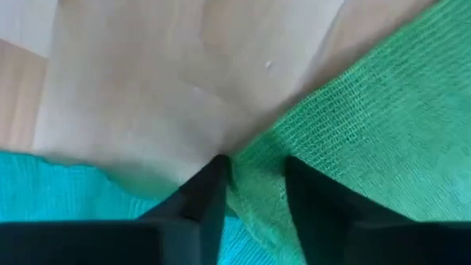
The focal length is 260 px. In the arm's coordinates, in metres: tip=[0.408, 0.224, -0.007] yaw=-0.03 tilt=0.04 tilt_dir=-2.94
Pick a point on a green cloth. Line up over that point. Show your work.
Green cloth: pixel (385, 129)
Going straight down, the gripper lands at: (258, 166)
Offset right in the image ≈ 0.049 m
Offset up in the image ≈ 0.017 m
Image right, in the arm's axes = (cos(yaw), sin(yaw)) = (cos(-0.03), sin(-0.03)) = (1.000, -0.030)
Image up, in the arm's axes = (-sin(yaw), cos(yaw)) = (0.030, 1.000)
Move = offset right × image right + offset up × image up = 0.049 × (1.000, -0.030) + 0.017 × (0.030, 1.000) = (0.050, 0.016) m
Goal = tip + move = (0.408, 0.224) + (0.050, 0.016) = (0.458, 0.240) m
Length of the move = √(0.050² + 0.016²) = 0.052 m
Lined up already (within 0.02 m)? 0.052 ≥ 0.02, so no
